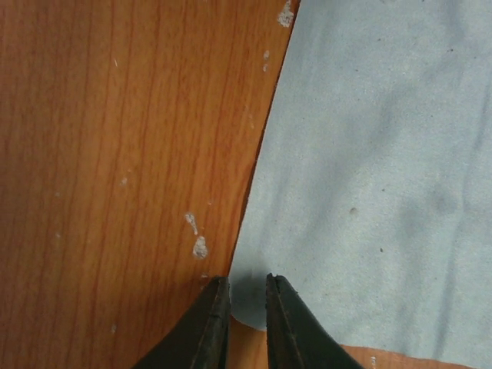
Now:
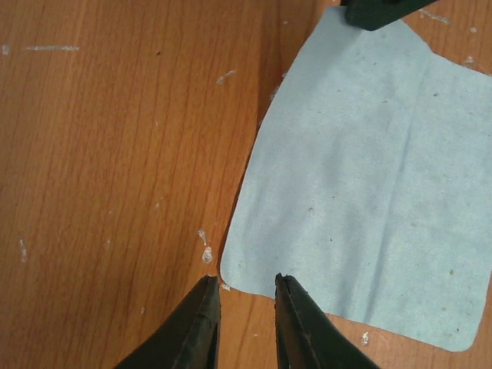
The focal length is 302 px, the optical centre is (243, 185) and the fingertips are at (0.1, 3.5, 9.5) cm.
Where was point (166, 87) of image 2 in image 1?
[126, 7]
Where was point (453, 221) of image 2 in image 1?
out of view
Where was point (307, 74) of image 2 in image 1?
out of view
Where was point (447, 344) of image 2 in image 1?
out of view
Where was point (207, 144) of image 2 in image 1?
[190, 90]
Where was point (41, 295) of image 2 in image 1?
out of view
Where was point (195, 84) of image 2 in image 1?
[169, 1]
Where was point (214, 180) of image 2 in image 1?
[203, 141]
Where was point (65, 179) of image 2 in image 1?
out of view
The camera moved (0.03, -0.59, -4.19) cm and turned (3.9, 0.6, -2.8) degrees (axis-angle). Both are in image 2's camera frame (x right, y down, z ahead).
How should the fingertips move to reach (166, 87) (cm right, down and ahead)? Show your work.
Same point in image 1: (126, 7)
Lens distortion: small
With the camera's turn undone = (126, 7) rotated by (-3.9, -0.6, 2.8) degrees = (135, 28)
Disparity in y = 28 - 87 = -59 px
Pixels from centre = 28 - 185 = -157 px
Depth = (focal length · move down - pixels from centre · move ahead) / disparity = (302 · (-0.59) - (-157) · (-4.19)) / (-59) = (-178.18 - 657.83) / (-59) = -836.01 / (-59) = 14.2 cm
Right of the camera = (x - centre x) · depth / focal length = (166 - 243) · 14.2 / 302 = -3.6 cm
Down from the camera = (y - centre y) · depth / focal length = (87 - 185) · 14.2 / 302 = -4.6 cm
Offset = (right, down, depth) - fingertips = (-3.6, -4.6, 14.2) - (0.1, 3.5, 9.5) = (-3.7, -8.1, 4.7) cm
Would closing now pinch that exact spot? no
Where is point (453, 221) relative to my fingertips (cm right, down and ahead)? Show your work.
Same point in image 1: out of view, so can't triangulate
Depth ≈ 14.9 cm
Right of the camera = (x - centre x) · depth / focal length = (453 - 243) · 14.9 / 302 = 10.4 cm
Down from the camera = (y - centre y) · depth / focal length = (221 - 185) · 14.9 / 302 = 1.8 cm
Offset = (right, down, depth) - fingertips = (10.4, 1.8, 14.9) - (0.1, 3.5, 9.5) = (10.3, -1.7, 5.4) cm
Would closing now pinch that exact spot? no
